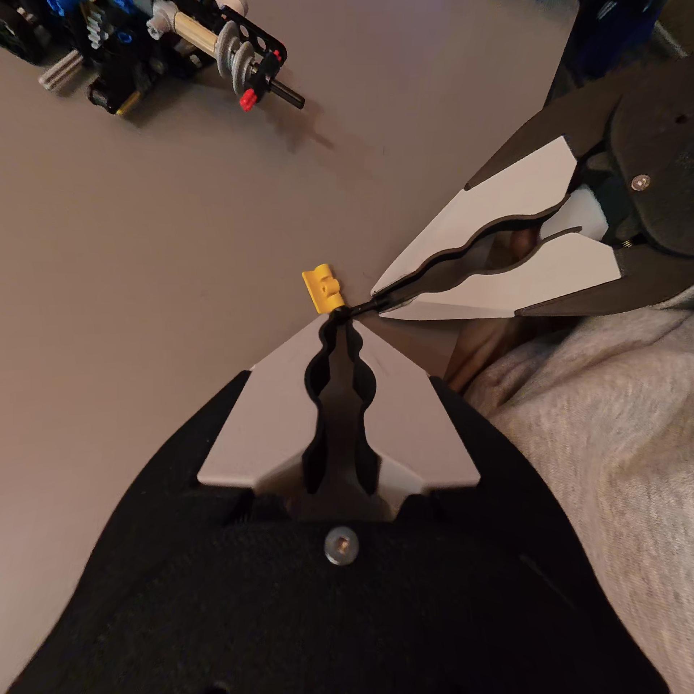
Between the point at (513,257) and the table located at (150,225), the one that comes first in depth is the table located at (150,225).
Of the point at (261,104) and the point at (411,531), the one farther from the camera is the point at (261,104).
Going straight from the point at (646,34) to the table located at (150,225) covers 276.3 cm.
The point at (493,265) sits 20.9 cm from the camera.
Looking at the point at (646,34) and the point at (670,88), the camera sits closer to the point at (670,88).
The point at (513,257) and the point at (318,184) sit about 12.6 cm from each other.
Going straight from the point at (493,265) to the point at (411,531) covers 20.4 cm.
